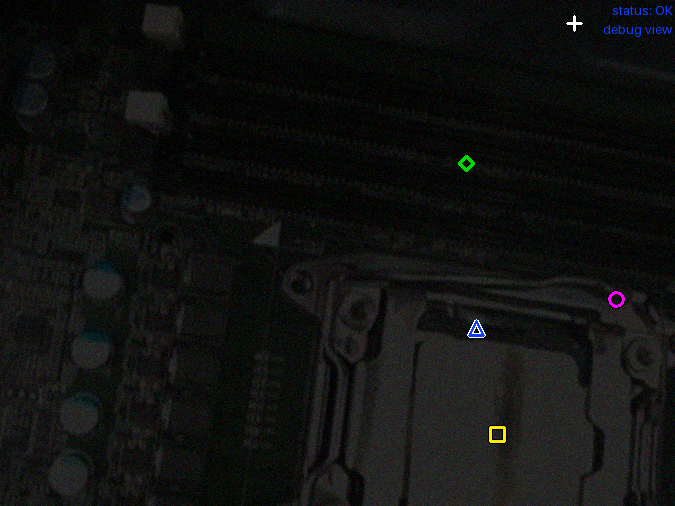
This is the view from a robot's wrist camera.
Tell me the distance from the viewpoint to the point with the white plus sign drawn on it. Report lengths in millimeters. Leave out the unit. 183
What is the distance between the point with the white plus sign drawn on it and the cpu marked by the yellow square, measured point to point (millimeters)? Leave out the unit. 95
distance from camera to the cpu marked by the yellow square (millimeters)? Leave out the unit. 176
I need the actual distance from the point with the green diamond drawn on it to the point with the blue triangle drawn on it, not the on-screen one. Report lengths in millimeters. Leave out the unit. 41
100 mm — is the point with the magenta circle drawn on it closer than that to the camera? Nope.
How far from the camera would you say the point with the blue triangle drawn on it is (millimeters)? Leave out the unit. 182
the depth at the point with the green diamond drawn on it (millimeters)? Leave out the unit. 193
